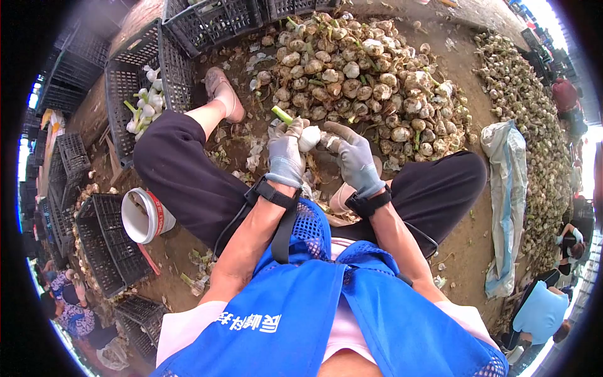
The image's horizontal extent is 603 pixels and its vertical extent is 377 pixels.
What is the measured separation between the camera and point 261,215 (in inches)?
11.91

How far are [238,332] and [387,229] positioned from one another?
27.8 cm

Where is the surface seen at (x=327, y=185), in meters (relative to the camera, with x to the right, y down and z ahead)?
(0.043, 0.001, 0.672)

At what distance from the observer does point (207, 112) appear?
0.43m

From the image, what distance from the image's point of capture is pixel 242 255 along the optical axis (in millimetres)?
285

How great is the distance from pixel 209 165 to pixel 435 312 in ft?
1.32

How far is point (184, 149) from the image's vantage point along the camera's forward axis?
276 mm

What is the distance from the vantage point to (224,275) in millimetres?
267

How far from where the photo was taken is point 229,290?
24.2 centimetres

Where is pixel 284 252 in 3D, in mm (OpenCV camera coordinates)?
(-43, 96, 267)

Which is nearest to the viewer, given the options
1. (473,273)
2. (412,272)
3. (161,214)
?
(412,272)

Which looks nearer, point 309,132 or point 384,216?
point 384,216

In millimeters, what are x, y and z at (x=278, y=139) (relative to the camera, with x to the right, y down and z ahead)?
(-65, -83, 336)

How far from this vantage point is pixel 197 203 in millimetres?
282

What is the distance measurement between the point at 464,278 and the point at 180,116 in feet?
4.18

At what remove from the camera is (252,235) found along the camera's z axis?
0.30 m

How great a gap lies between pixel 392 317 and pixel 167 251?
911mm

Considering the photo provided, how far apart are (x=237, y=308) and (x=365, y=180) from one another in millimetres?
270

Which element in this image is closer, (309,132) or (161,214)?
(309,132)

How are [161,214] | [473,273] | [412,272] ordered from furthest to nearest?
[473,273] → [161,214] → [412,272]

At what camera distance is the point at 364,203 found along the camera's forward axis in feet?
1.11

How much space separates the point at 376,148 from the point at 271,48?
55.8cm
